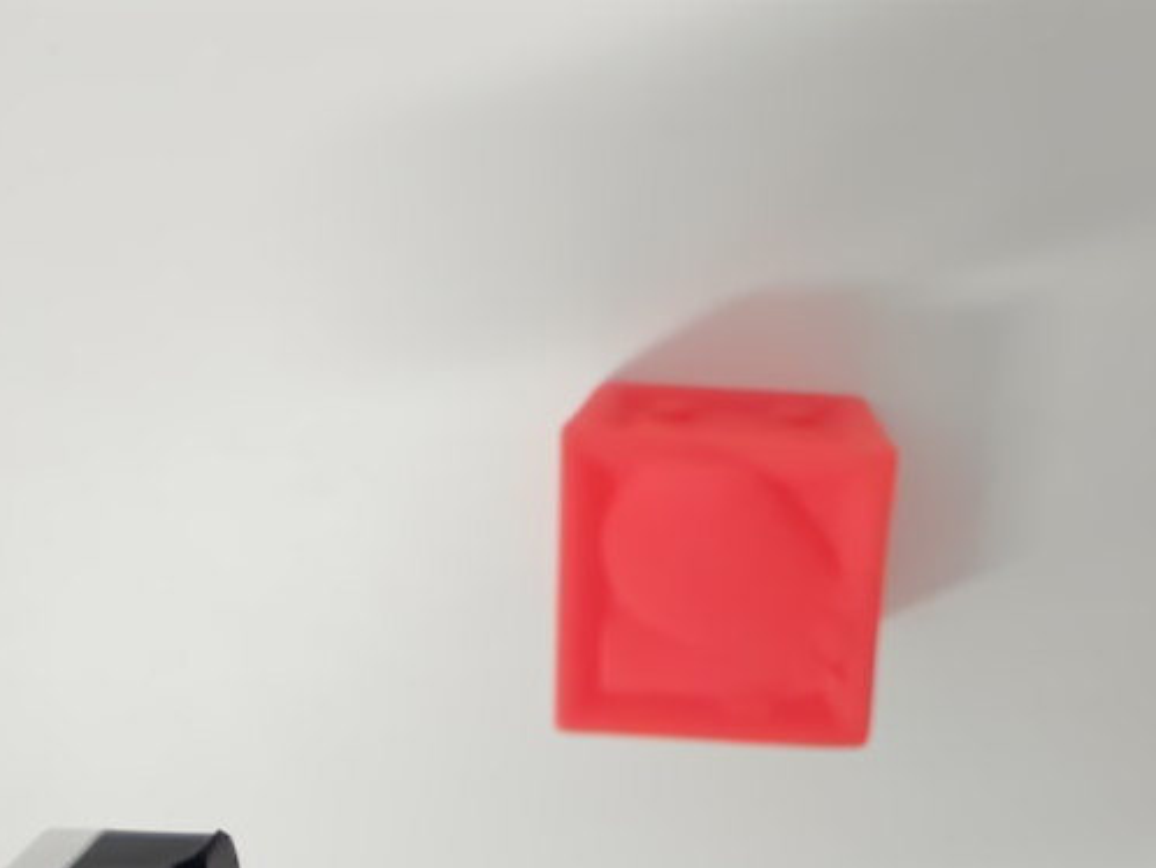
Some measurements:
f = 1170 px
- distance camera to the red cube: 19.1 cm
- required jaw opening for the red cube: 5.3 cm
